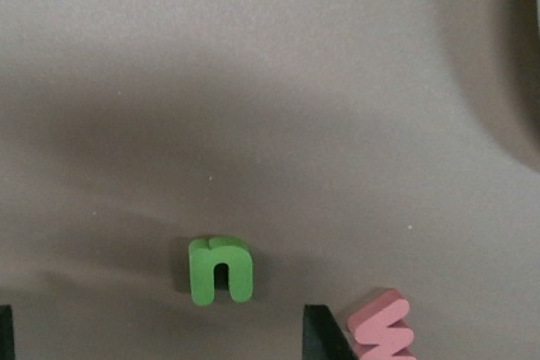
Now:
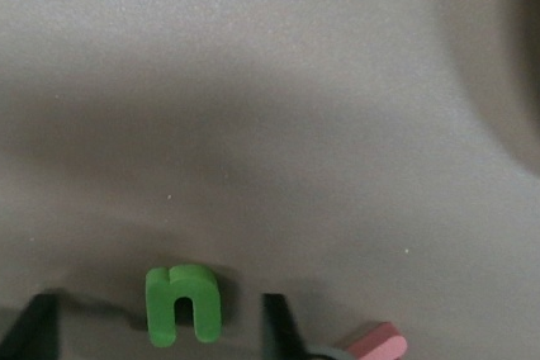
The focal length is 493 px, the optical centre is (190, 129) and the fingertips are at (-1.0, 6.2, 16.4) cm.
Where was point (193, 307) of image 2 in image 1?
[229, 271]
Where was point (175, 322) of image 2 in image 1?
[214, 284]
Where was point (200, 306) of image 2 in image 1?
[235, 271]
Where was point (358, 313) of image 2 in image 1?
[367, 281]
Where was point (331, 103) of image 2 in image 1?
[348, 101]
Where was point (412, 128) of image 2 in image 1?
[416, 122]
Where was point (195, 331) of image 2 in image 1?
[231, 292]
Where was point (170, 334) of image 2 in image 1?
[209, 294]
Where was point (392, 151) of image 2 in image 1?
[398, 141]
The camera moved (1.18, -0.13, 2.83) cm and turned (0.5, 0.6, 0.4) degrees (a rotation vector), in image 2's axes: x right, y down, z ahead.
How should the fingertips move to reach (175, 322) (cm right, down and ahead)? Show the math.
Match in image 1: (214, 284)
Lens distortion: small
With the camera's turn undone = (214, 284) rotated by (-0.5, -0.6, -0.4) degrees = (210, 289)
Parallax in x = 210 - 175 = 35 px
Pixels from centre = 210 - 190 = 20 px
Depth = (focal length · move right - pixels from centre · move ahead) / parallax = (493 · 1.18 - 20 · 2.83) / 35 = (581.74 - 56.6) / 35 = 525.14 / 35 = 15.0 cm
Right of the camera = (x - centre x) · depth / focal length = (175 - 190) · 15.0 / 493 = -0.5 cm
Down from the camera = (y - centre y) · depth / focal length = (322 - 129) · 15.0 / 493 = 5.9 cm
From the fingertips = (right, down, depth) - fingertips = (-0.5, 5.9, 15.0) - (-1.0, 6.2, 16.4) = (0.5, -0.3, -1.4) cm
Between the fingers? yes
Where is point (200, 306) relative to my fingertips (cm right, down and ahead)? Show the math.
Match in image 1: (235, 271)
Lens distortion: small
With the camera's turn undone = (235, 271) rotated by (-0.5, -0.6, -0.4) degrees = (231, 275)
Parallax in x = 231 - 200 = 31 px
Pixels from centre = 231 - 190 = 41 px
Depth = (focal length · move right - pixels from centre · move ahead) / parallax = (493 · 1.18 - 41 · 2.83) / 31 = (581.74 - 116.03) / 31 = 465.71 / 31 = 15.0 cm
Right of the camera = (x - centre x) · depth / focal length = (200 - 190) · 15.0 / 493 = 0.3 cm
Down from the camera = (y - centre y) · depth / focal length = (306 - 129) · 15.0 / 493 = 5.4 cm
From the fingertips = (right, down, depth) - fingertips = (0.3, 5.4, 15.0) - (-1.0, 6.2, 16.4) = (1.3, -0.8, -1.4) cm
Between the fingers? yes
